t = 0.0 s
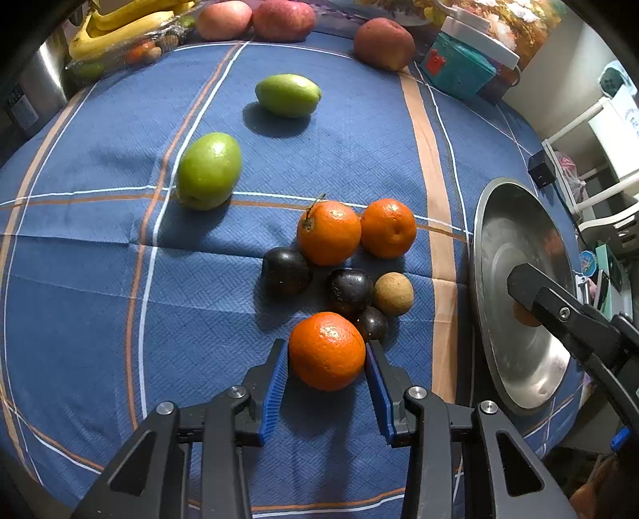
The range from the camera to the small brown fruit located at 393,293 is 13.2 cm.
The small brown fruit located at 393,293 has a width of 2.5 cm.
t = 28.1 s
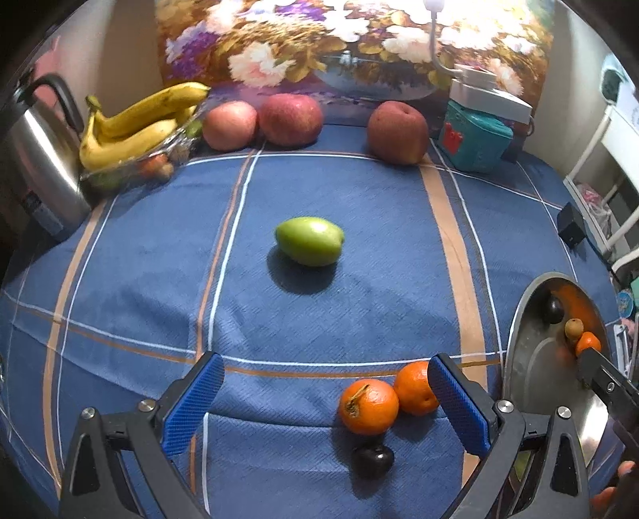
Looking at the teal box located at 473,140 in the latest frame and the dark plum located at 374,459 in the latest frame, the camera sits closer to the dark plum.
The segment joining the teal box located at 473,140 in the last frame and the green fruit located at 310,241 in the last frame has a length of 24.4 cm.
